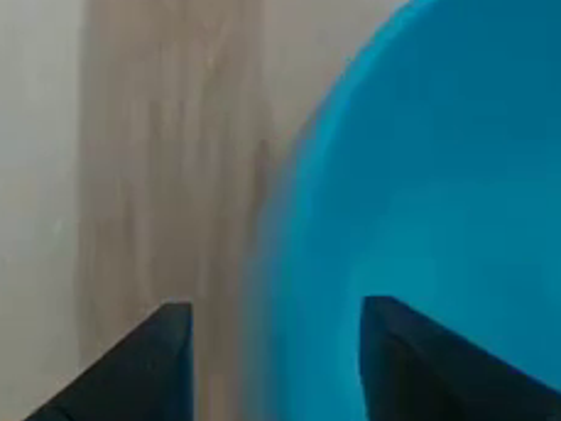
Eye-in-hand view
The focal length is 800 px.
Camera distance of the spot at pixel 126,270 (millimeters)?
184
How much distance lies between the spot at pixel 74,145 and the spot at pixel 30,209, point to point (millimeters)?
18
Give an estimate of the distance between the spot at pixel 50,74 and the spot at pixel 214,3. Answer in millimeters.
46
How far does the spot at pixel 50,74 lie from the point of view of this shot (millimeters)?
182
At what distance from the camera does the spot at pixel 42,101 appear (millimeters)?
181
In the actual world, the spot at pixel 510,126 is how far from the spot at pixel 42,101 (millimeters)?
110
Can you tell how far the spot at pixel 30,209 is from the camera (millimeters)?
177
